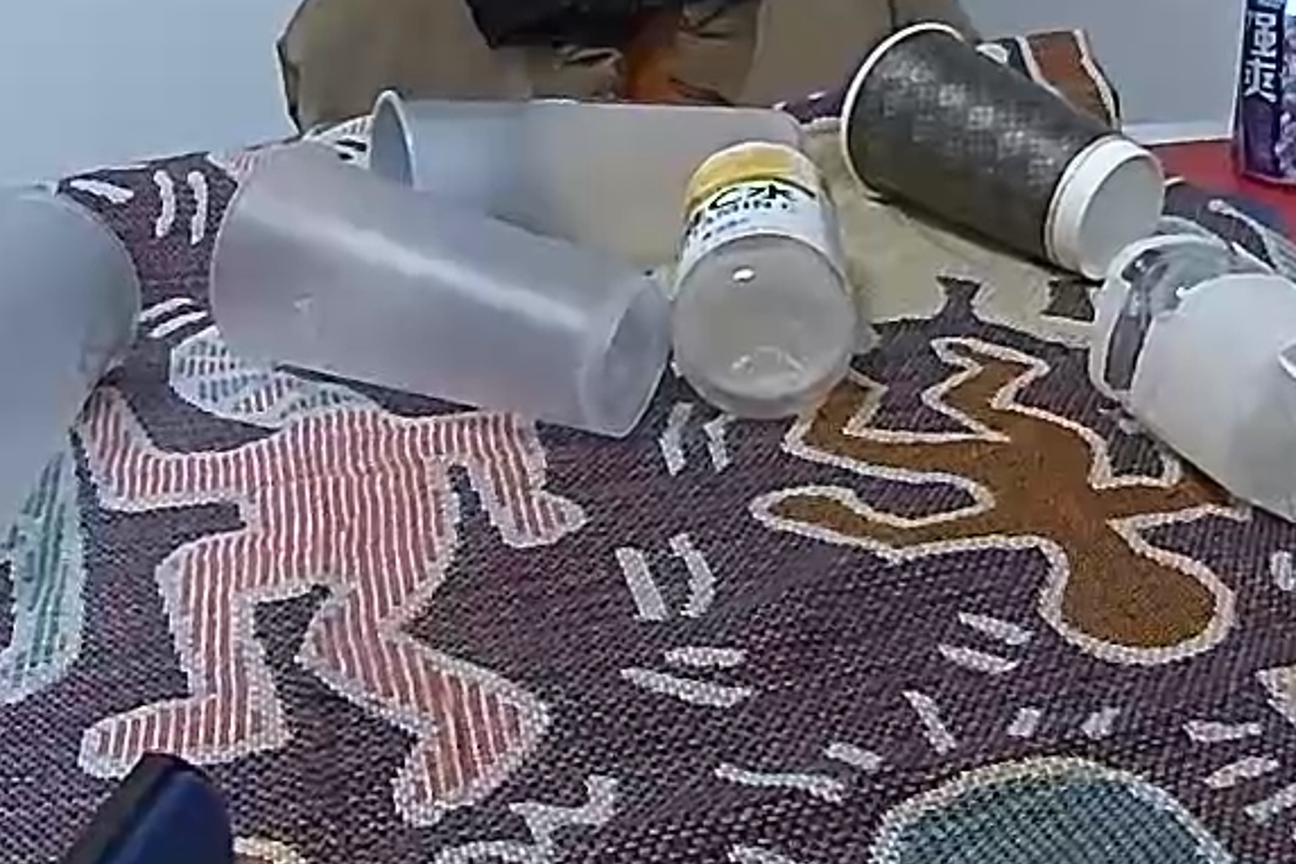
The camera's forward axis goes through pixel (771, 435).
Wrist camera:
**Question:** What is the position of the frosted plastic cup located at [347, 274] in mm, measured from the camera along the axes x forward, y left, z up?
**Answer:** [476, 153, 35]

